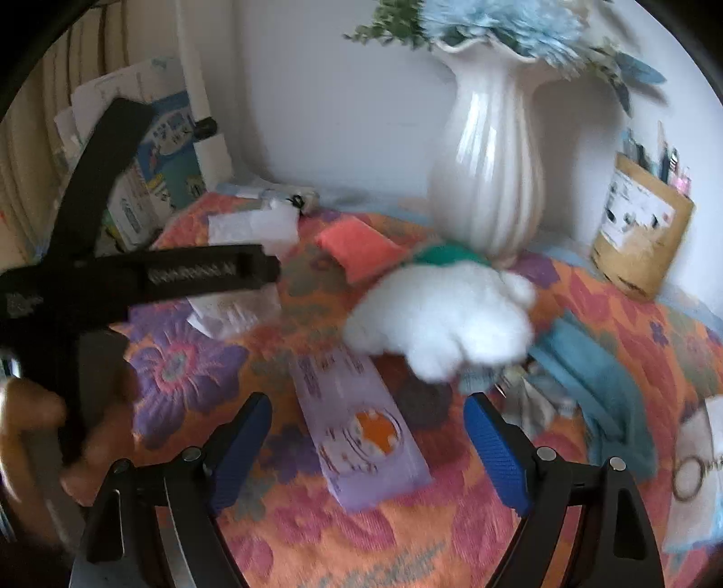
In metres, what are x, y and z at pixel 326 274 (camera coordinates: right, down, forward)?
(-0.030, -0.035, 0.214)

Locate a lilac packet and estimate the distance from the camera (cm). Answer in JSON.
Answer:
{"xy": [362, 425], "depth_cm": 11.4}

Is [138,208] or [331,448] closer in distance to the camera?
[331,448]

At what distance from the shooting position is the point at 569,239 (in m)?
0.239

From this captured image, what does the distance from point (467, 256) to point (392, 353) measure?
0.275 ft

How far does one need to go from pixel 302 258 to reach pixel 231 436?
0.178 metres

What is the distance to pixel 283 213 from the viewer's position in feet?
0.673

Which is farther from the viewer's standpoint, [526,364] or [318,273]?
[318,273]

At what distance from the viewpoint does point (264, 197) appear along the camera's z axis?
0.304 metres

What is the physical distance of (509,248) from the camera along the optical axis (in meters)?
0.182

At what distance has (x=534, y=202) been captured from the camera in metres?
0.155

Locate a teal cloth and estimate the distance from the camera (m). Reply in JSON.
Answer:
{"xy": [597, 380], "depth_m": 0.113}

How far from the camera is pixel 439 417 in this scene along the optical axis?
0.437 feet

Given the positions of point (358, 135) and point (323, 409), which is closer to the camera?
point (323, 409)

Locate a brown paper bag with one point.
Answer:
(642, 235)

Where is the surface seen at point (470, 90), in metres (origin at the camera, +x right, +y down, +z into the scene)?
(0.068, -0.149, 0.125)

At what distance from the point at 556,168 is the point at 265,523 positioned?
1.213ft

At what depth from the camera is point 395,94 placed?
0.228 m

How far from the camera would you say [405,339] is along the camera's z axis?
0.411 ft

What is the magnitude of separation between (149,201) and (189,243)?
0.159 meters

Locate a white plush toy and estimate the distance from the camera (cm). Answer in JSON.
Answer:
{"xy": [443, 312], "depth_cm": 11.5}
